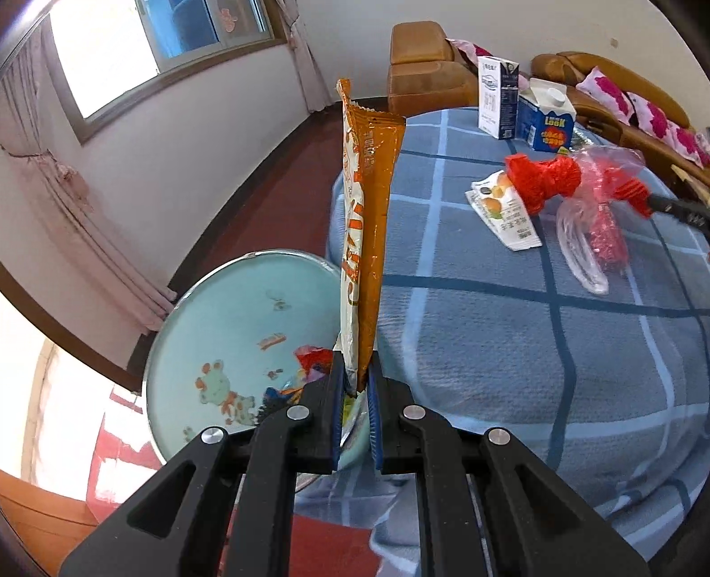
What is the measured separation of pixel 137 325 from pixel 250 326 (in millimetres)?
900

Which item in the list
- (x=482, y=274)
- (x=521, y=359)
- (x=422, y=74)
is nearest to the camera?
(x=521, y=359)

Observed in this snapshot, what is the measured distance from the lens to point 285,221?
1.348m

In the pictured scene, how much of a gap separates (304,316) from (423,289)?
6.77 inches

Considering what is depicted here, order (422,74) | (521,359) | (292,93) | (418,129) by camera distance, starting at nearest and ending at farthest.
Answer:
1. (521,359)
2. (418,129)
3. (422,74)
4. (292,93)

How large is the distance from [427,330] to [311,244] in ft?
3.580

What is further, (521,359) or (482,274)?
(482,274)

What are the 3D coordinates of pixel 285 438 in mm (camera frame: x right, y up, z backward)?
(-18, -40, -64)

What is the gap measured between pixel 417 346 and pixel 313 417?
10.2 centimetres

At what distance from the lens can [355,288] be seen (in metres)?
0.105

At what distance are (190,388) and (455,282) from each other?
280 millimetres

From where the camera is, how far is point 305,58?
1666mm

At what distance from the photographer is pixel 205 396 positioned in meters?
0.264

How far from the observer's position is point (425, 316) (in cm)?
17.4

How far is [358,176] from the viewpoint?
0.105 m

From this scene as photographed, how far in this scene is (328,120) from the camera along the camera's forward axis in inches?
87.25

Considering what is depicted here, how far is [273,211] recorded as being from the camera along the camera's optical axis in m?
1.426

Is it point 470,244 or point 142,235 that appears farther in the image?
point 142,235

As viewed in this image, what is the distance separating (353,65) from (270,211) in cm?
164.4

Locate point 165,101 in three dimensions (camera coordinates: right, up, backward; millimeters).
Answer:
(-853, 846, -809)

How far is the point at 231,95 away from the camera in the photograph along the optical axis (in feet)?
3.963

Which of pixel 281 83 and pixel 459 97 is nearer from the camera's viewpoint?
pixel 459 97

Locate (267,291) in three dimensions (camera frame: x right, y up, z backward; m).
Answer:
(-0.095, -0.003, -0.289)
